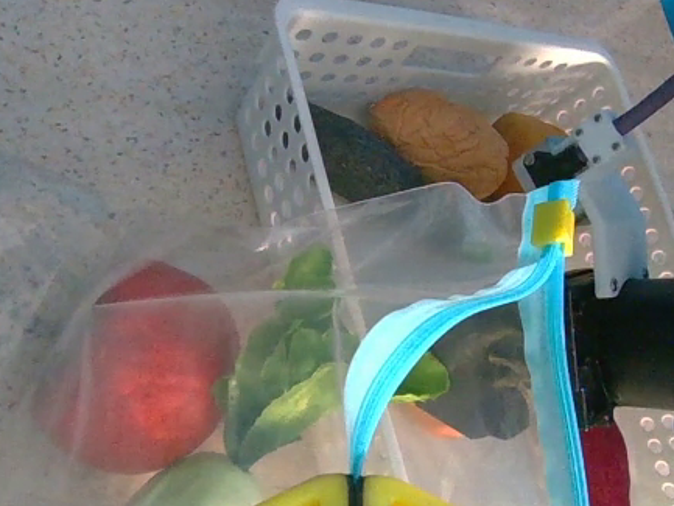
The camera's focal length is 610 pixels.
Input: Depth of the spot at pixel (487, 137) from the viewer?
Output: 366 millimeters
Input: Report the depth value at the white perforated basket @ (318, 28).
Output: 298 millimeters
Input: How far from the camera would you say the spot at pixel (2, 361) is?
Output: 249 millimeters
Input: what depth is the spot at pixel (52, 298) at
Output: 267 millimeters
Input: Which is farther out, the spot at pixel (248, 458) or the spot at pixel (105, 41)?
Output: The spot at pixel (105, 41)
